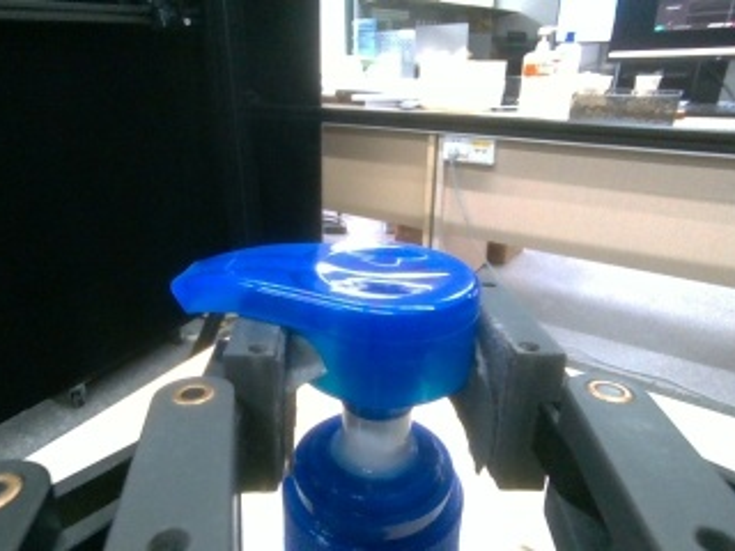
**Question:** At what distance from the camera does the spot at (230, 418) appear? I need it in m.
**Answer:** Maybe 0.06 m.

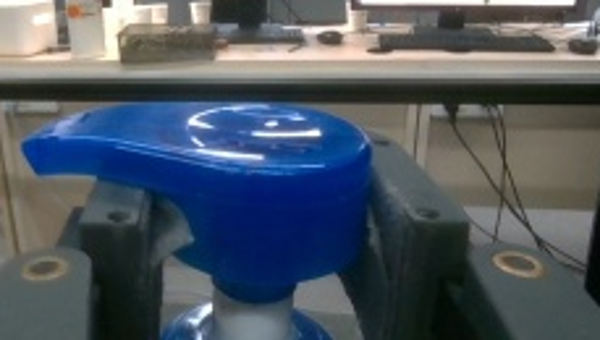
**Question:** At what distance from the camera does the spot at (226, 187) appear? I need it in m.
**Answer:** Maybe 0.08 m.

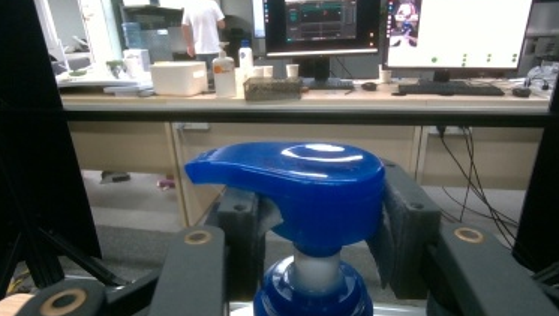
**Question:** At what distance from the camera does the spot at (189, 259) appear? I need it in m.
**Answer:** Maybe 0.06 m.

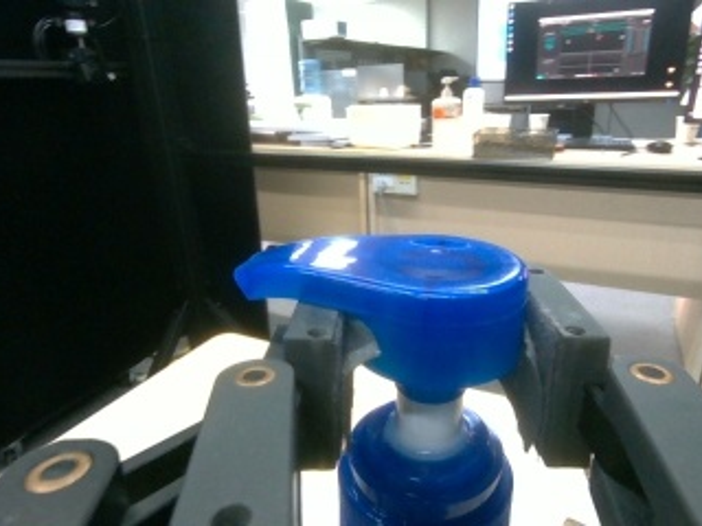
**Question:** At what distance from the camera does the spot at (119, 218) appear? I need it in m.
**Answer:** Maybe 1.46 m.

